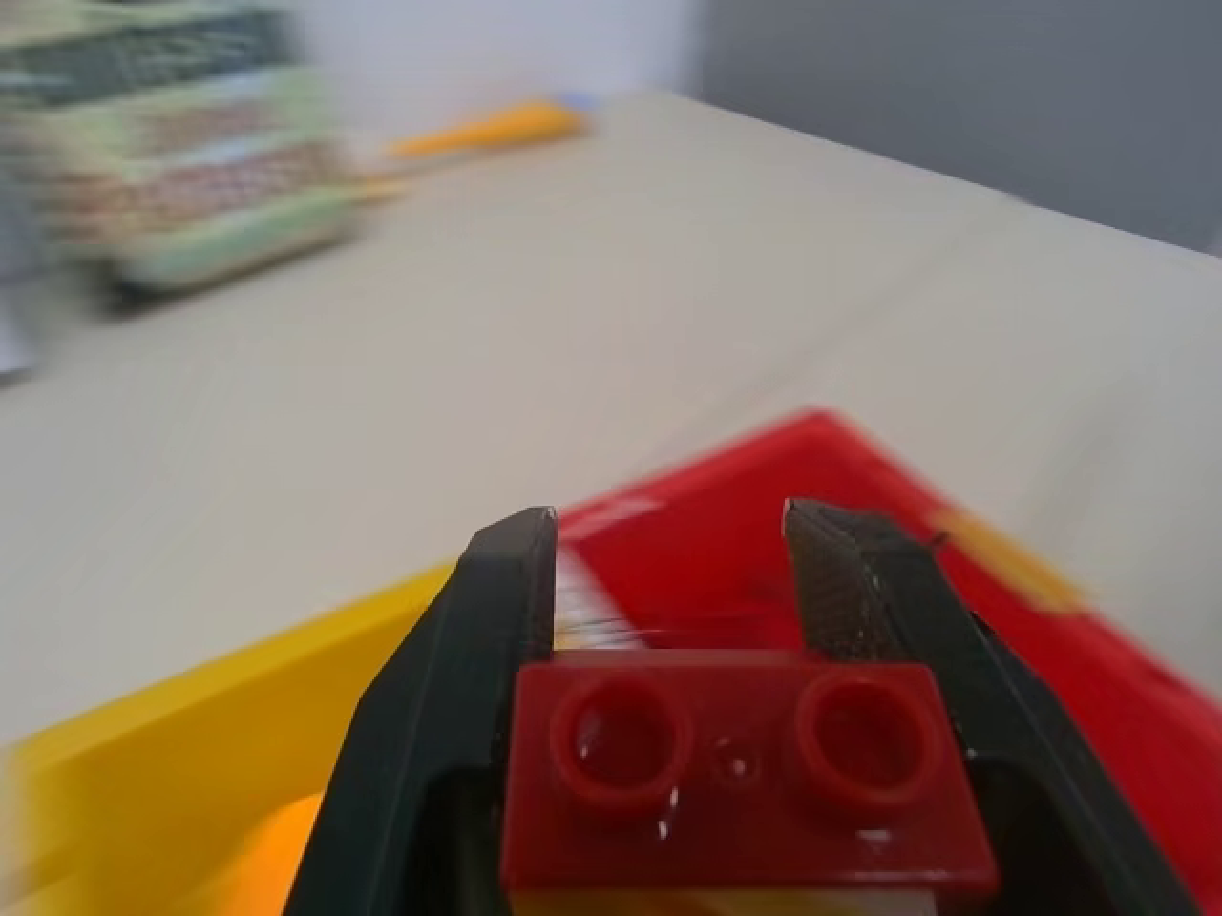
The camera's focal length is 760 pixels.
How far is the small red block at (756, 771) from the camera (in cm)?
6.0
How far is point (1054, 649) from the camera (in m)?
0.19
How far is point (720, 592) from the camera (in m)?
0.25
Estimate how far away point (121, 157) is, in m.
0.41
